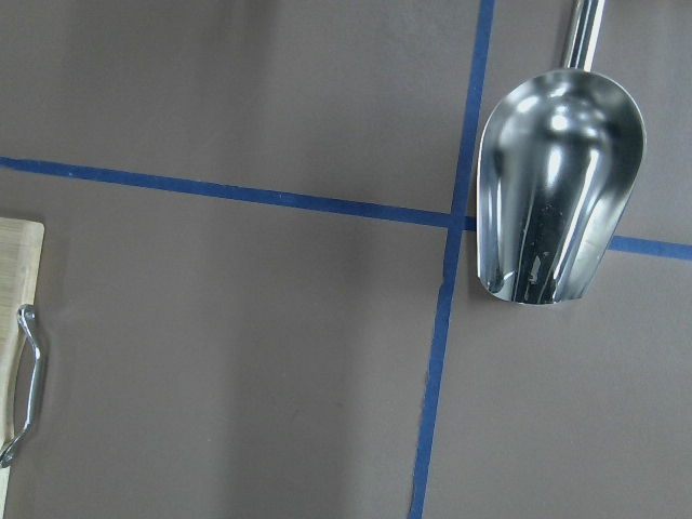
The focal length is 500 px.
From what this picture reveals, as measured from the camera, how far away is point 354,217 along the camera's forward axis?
0.36m

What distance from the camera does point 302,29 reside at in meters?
0.36

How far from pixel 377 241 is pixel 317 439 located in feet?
0.48

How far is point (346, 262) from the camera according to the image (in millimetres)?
357

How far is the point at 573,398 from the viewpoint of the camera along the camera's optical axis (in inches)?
13.39

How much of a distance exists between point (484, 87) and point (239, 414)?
0.29 meters

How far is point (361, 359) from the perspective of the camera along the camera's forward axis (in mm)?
354

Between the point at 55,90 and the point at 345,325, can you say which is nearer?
the point at 345,325

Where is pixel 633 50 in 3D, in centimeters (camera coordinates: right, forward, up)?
(19.7, 34.4, 14.3)

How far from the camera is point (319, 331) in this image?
1.171ft

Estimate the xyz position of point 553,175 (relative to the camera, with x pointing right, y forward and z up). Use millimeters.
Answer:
(132, 322, 53)

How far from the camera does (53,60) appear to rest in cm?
38.2

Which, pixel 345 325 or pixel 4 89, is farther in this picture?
pixel 4 89

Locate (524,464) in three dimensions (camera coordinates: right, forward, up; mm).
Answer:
(121, 342, -141)

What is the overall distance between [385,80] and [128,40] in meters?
0.20

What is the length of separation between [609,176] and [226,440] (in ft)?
1.03

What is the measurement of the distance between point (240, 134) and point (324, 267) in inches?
4.56

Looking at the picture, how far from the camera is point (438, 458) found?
347 mm

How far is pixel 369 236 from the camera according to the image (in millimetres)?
356

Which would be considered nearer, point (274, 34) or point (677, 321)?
point (677, 321)

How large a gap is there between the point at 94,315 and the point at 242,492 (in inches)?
6.67
